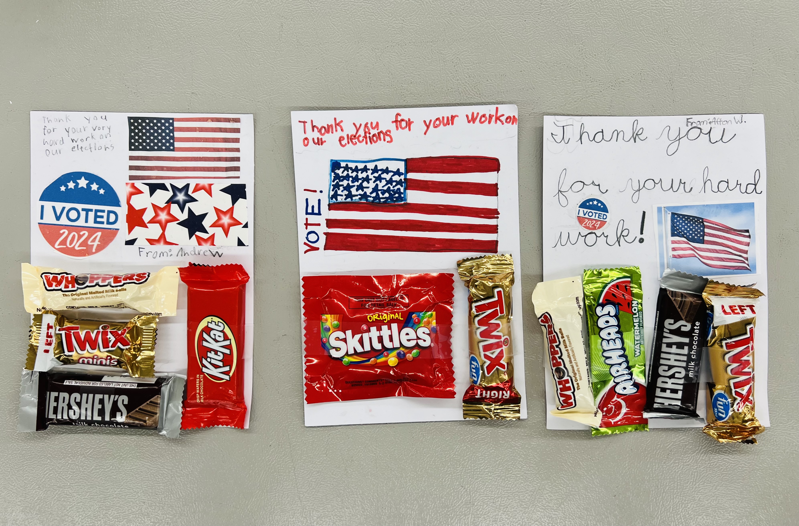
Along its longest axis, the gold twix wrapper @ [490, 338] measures 0.092 metres.
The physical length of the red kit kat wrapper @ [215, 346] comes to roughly 0.091 metres.
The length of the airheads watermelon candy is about 0.092 metres.
